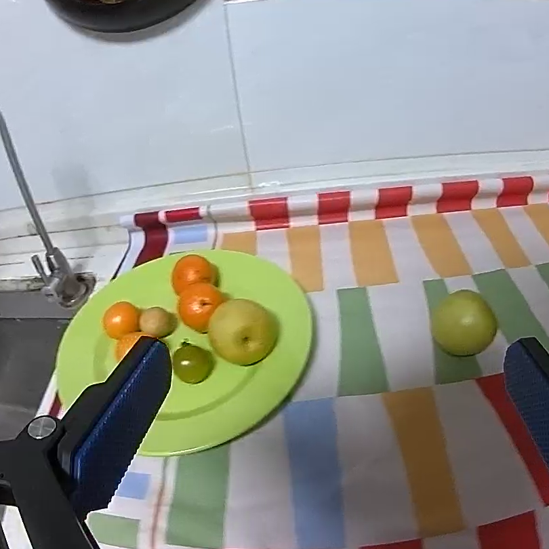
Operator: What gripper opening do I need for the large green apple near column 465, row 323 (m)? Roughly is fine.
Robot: About 0.05 m.
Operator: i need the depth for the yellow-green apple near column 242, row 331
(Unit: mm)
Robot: Around 280 mm.
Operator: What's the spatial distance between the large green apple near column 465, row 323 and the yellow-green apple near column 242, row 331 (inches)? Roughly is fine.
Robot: Looks like 6 in.
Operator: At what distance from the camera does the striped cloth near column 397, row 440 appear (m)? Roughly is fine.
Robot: The depth is 0.24 m.
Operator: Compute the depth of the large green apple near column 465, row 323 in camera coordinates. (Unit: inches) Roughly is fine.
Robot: It's 11 in away.
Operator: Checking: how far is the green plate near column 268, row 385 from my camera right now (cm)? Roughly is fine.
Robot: Maybe 27 cm.
